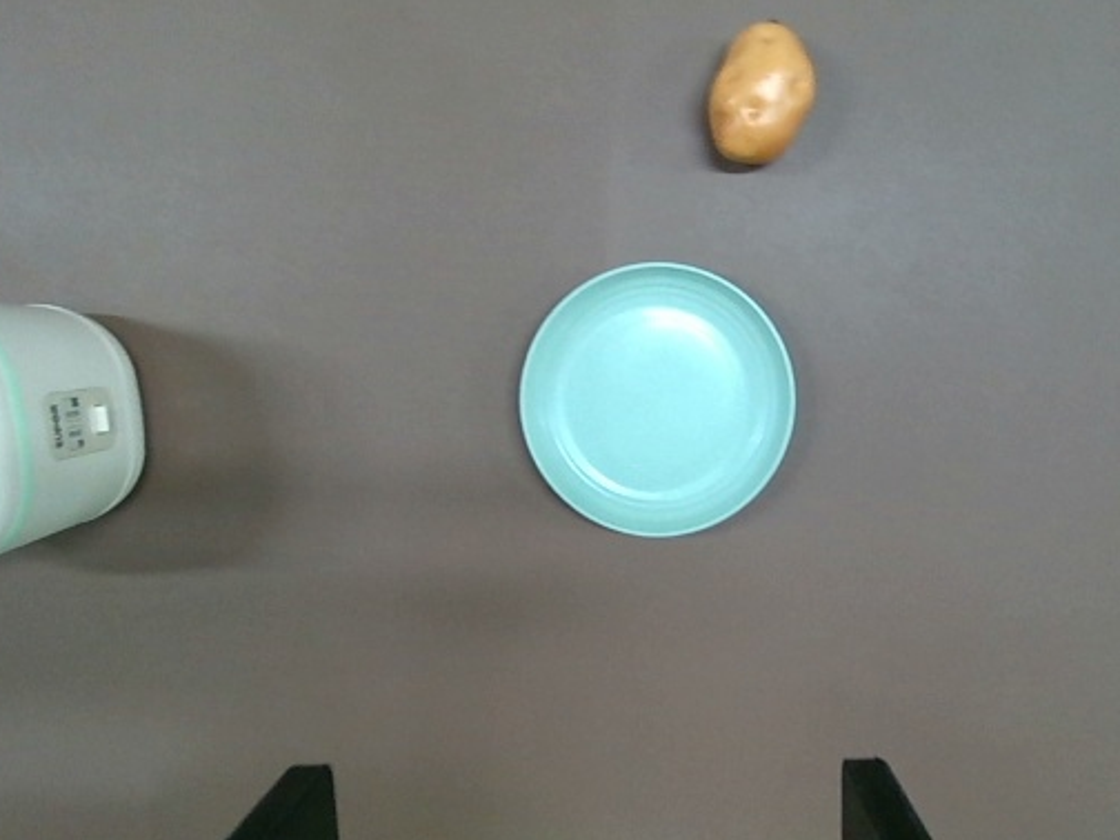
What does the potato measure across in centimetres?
The breadth of the potato is about 6.5 cm.
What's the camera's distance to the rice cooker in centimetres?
The camera sees the rice cooker at a depth of 50.0 cm.
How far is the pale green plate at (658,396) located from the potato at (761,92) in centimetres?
From the pale green plate to the potato it is 21.9 cm.
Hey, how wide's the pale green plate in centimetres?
The span of the pale green plate from edge to edge is 20.1 cm.
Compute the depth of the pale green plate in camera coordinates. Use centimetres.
The distance between the lens and the pale green plate is 63.5 cm.
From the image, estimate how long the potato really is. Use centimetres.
The longest visible dimension of the potato is 9.1 cm.
